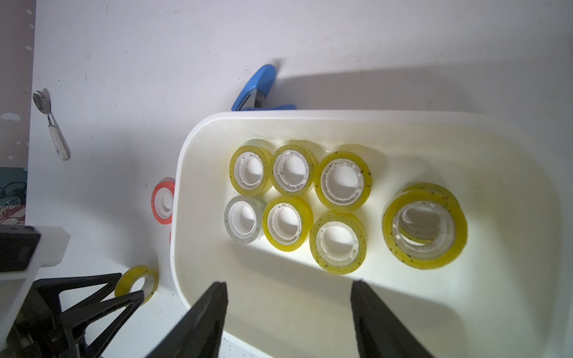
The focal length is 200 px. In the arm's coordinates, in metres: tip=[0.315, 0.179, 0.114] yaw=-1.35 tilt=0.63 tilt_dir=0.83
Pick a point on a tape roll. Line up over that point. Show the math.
Tape roll: pixel (337, 233)
Spot straight below the gripper: (328, 240)
Offset right in the image ~ 0.006 m
Offset up in the image ~ 0.006 m
Image right, in the arm's axes = (cos(yaw), sin(yaw)) = (cos(-1.35), sin(-1.35)) = (0.219, -0.976)
Image up, in the arm's axes = (-sin(yaw), cos(yaw)) = (0.976, 0.219)
Move = offset right * image right + offset up * image up = 0.006 * (0.219, -0.976) + 0.006 * (0.976, 0.219) = (0.007, -0.005) m
New position = tip + move = (0.315, 0.179) + (0.007, -0.005) = (0.322, 0.174) m
Distance to move = sqrt(0.007**2 + (-0.005)**2) = 0.009 m
Lined up already (within 0.02 m)? 0.009 < 0.02, so yes
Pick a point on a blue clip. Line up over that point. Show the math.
Blue clip: pixel (255, 91)
Spot straight below the gripper: (328, 240)
Offset right in the image ~ -0.071 m
Offset up in the image ~ 0.137 m
Image right, in the arm's axes = (cos(yaw), sin(yaw)) = (cos(-1.35), sin(-1.35)) = (0.219, -0.976)
Image up, in the arm's axes = (-sin(yaw), cos(yaw)) = (0.976, 0.219)
Move = offset right * image right + offset up * image up = -0.071 * (0.219, -0.976) + 0.137 * (0.976, 0.219) = (0.118, 0.099) m
New position = tip + move = (0.315, 0.179) + (0.118, 0.099) = (0.433, 0.278) m
Distance to move = sqrt(0.118**2 + 0.099**2) = 0.154 m
Lined up already (within 0.02 m)? 0.154 >= 0.02, so no
